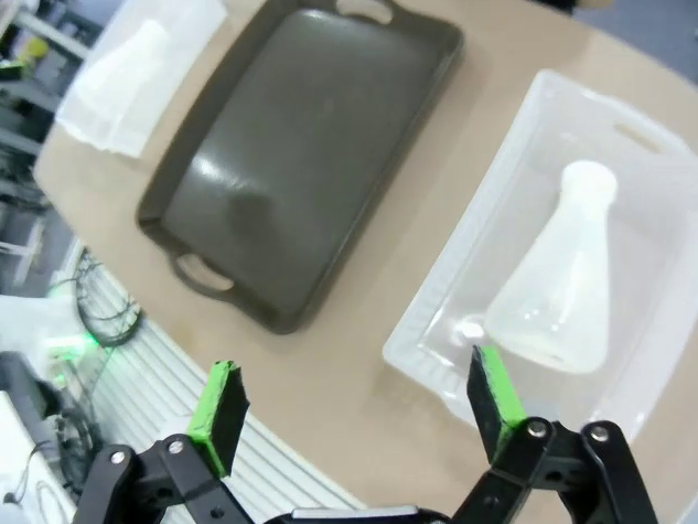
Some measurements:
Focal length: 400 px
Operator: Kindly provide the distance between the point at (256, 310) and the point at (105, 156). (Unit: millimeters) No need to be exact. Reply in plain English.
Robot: Around 407mm.
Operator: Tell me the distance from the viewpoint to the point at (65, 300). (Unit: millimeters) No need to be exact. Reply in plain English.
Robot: Looks like 702mm.
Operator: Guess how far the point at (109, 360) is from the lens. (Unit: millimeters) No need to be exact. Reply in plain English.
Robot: Maybe 675mm.
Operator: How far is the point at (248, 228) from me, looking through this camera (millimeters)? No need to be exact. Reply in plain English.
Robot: Around 445mm.
